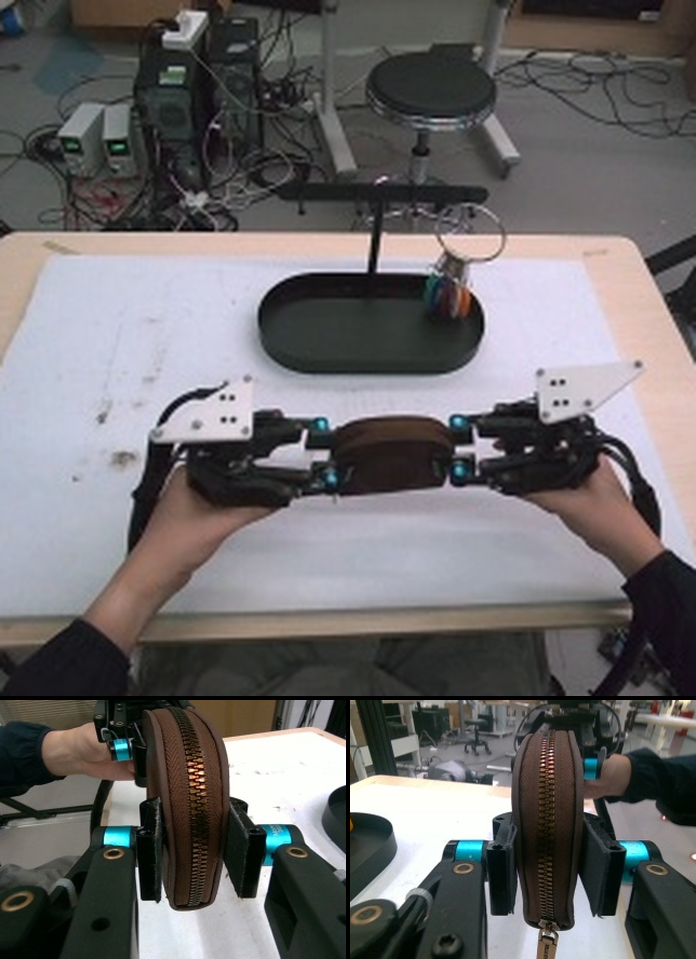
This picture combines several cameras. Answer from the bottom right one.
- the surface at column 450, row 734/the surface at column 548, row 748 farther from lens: the surface at column 450, row 734
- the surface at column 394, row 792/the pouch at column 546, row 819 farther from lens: the surface at column 394, row 792
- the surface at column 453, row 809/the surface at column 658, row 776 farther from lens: the surface at column 453, row 809
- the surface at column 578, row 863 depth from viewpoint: 9 cm
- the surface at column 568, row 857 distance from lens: 9 cm
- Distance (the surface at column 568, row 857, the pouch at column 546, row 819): 2 cm
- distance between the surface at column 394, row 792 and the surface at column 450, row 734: 355 cm
